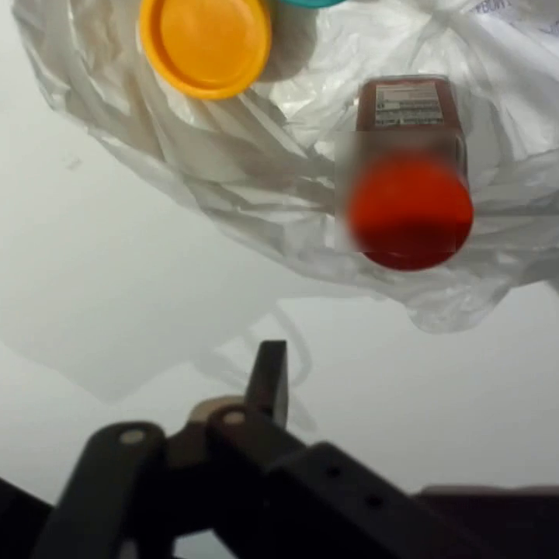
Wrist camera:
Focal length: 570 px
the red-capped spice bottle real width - 1.5 in
